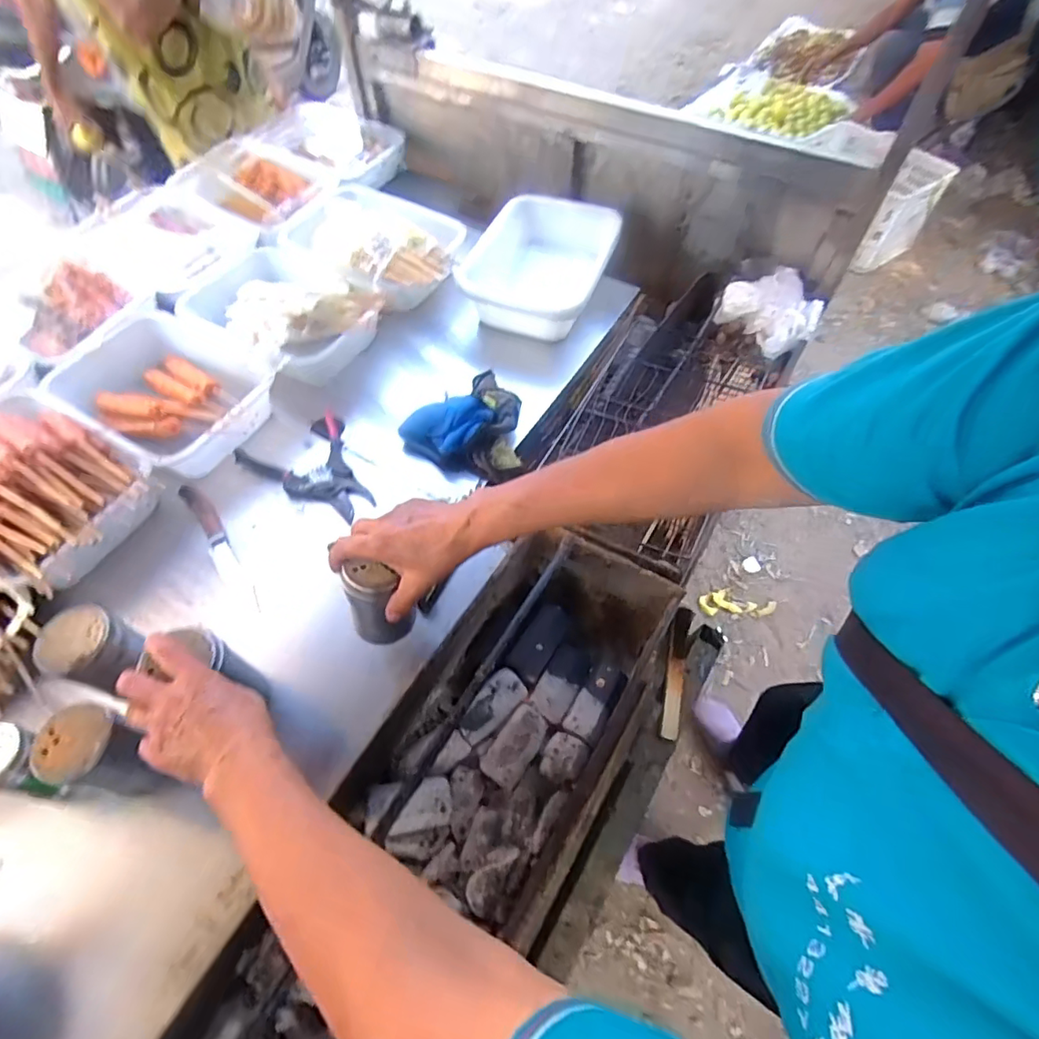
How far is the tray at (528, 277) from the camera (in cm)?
91.2
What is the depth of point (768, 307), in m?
0.858
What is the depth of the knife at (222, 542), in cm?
68.5
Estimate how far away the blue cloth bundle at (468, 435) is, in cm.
76.3
